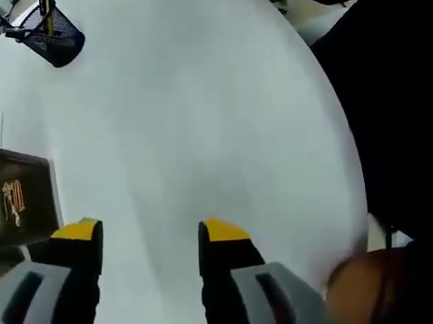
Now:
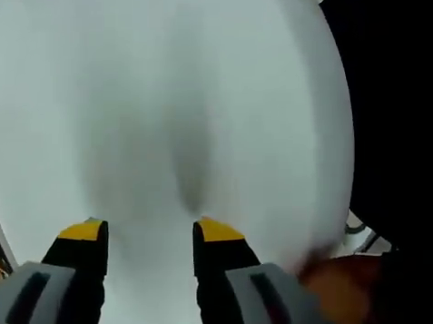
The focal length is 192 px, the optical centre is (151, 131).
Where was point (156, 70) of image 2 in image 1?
[186, 137]
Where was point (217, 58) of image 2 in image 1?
[223, 122]
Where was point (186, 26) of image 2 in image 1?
[201, 104]
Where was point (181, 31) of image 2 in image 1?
[198, 108]
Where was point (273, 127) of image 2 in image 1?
[268, 159]
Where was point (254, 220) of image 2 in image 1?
[266, 227]
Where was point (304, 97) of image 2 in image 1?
[291, 131]
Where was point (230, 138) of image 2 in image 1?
[237, 172]
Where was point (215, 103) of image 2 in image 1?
[225, 152]
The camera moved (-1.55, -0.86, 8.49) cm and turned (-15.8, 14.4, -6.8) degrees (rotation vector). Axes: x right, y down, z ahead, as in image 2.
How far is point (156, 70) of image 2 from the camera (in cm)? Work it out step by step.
In image 1: (186, 137)
Lens distortion: small
Corrected for the turn = (186, 137) rotated by (15.8, -14.4, 6.8) degrees = (140, 85)
Disparity in x = 140 - 156 = -16 px
Pixels from centre = 140 - 151 = -11 px
Depth = (focal length · move right - pixels from centre · move ahead) / disparity = (192 · (-1.55) - (-11) · 8.49) / (-16) = (-297.6 - (-93.39)) / (-16) = -204.21 / (-16) = 12.8 cm
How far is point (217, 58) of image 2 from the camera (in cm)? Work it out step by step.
In image 1: (223, 122)
Lens distortion: too large to triangulate
Depth by eye ≈ 12.7 cm
